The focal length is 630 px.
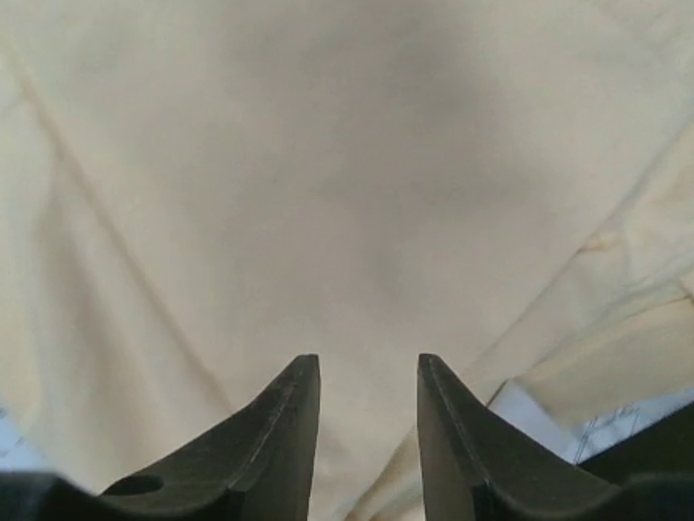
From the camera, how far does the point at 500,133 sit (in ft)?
0.63

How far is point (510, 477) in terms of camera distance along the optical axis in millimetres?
75

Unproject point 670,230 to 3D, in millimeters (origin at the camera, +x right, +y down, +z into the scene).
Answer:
(109, -10, 205)

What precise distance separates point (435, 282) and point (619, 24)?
0.10m

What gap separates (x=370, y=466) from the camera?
0.735ft

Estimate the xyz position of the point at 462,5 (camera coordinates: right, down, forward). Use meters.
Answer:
(0.033, -0.073, 0.180)

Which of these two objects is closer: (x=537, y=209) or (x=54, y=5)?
(x=54, y=5)

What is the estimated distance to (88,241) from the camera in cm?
20.5

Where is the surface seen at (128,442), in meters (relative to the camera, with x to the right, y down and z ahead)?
(-0.078, 0.064, 0.222)

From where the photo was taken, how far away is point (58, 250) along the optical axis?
206 millimetres

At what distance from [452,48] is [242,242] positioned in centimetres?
8.8

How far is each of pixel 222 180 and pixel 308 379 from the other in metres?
0.10

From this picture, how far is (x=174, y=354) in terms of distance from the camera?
0.22 m

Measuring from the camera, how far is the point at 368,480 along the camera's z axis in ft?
0.74

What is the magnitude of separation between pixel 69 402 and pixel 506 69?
18.7cm

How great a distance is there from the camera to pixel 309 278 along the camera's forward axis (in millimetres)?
207

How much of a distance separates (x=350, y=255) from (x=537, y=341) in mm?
72

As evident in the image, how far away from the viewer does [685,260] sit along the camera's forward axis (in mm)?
209

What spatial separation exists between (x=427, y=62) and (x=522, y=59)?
0.03 meters

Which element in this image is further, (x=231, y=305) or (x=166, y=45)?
(x=231, y=305)
